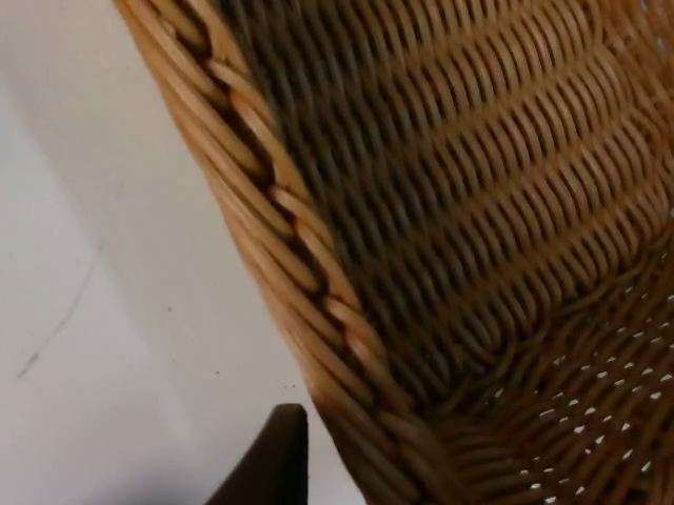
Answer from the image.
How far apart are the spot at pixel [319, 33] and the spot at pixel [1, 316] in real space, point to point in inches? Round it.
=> About 5 inches apart.
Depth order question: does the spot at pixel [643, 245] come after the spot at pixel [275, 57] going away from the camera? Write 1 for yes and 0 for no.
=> 1
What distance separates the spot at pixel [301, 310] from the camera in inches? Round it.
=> The depth is 5 inches.
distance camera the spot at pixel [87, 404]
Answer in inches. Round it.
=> It's 6 inches away.
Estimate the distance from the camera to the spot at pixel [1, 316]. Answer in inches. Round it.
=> Estimated at 6 inches.
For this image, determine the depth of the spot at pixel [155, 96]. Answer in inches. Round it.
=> That's 7 inches.
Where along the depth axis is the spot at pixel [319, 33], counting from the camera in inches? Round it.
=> Estimated at 8 inches.
